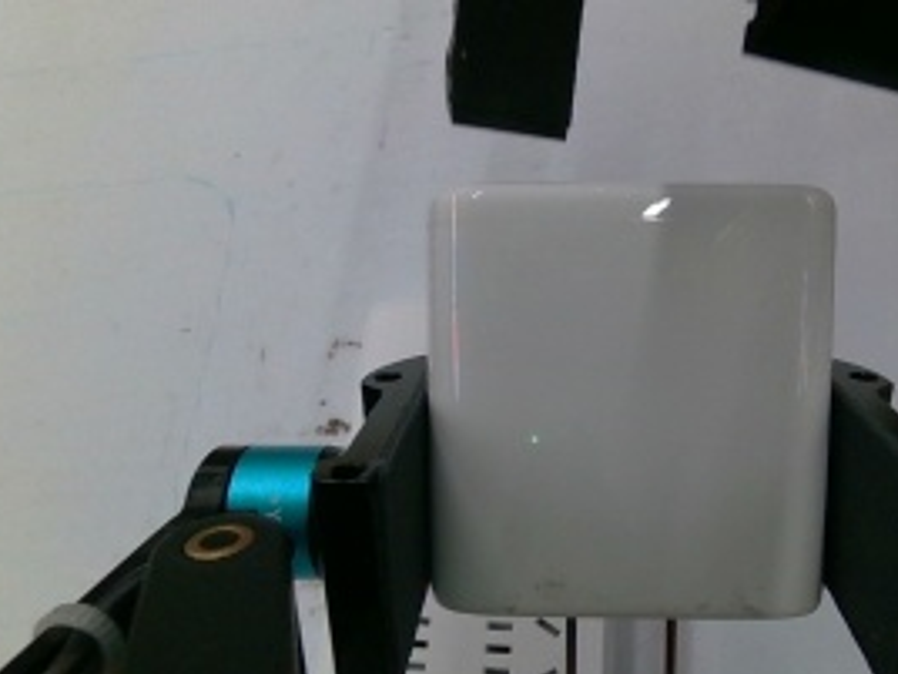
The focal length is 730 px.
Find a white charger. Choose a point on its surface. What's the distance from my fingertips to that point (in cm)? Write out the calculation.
Where the fingertips would meet: pixel (618, 415), depth ≈ 11.2 cm
White charger: pixel (634, 300), depth ≈ 8.6 cm
Forward = object depth - fingertip depth = 8.6 - 11.2 = -2.6 cm
Right of the fingertips ≈ 0.0 cm
Down from the fingertips ≈ -1.4 cm
Total distance = √(forward² + right² + down²) = √((-2.6)² + 0.0² + (-1.4)²) = 3.0 cm
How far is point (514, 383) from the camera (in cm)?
8.8
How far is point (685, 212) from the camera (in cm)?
8.5
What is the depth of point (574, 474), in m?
0.088
